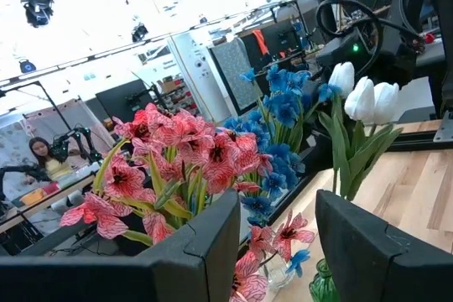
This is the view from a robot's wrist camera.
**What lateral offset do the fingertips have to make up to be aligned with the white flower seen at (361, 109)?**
10.8 cm to the right

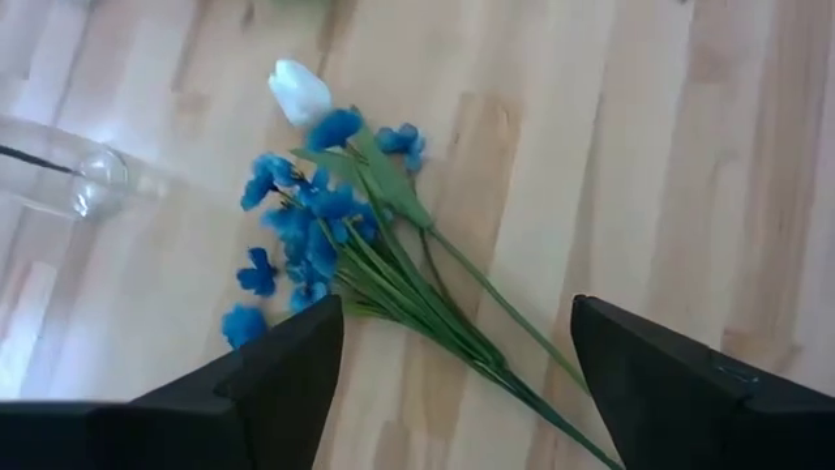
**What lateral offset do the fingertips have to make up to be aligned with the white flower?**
8.6 cm to the left

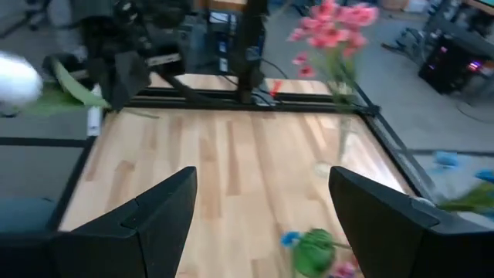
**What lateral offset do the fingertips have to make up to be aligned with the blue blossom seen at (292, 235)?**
7.4 cm to the right

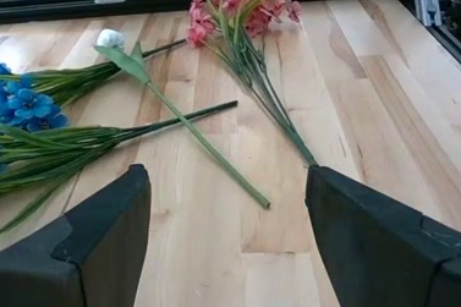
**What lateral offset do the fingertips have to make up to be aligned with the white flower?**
11.1 cm to the left

